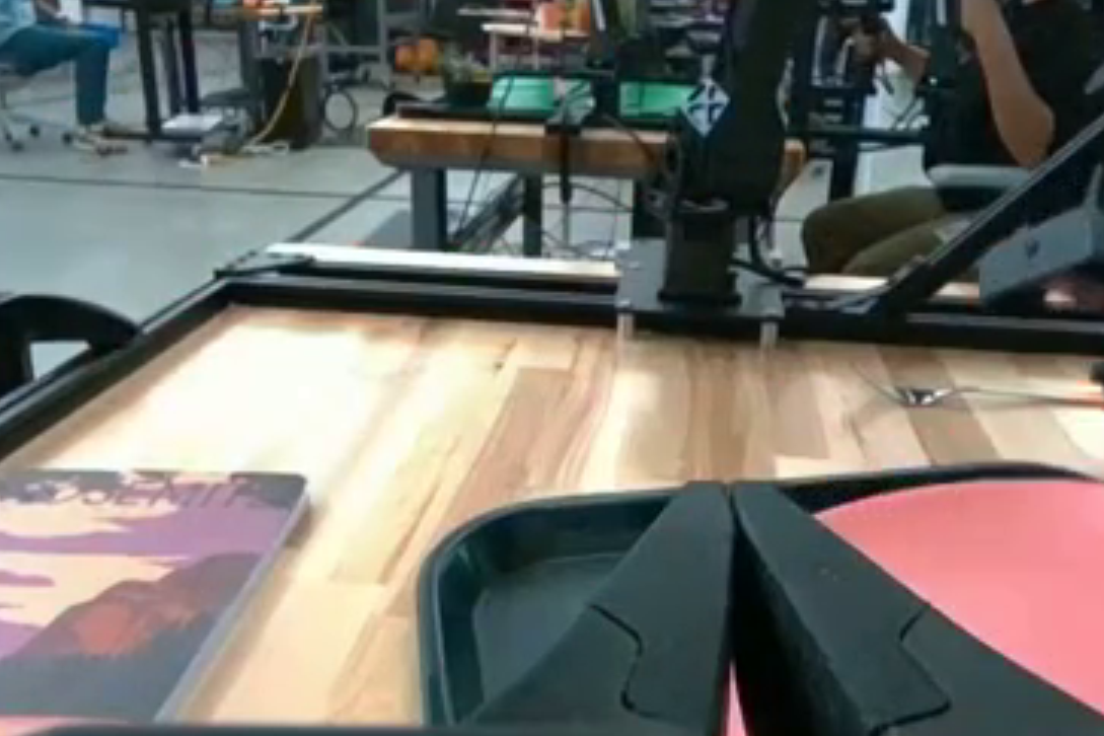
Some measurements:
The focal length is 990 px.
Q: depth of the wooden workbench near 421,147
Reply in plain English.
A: Around 1731 mm.
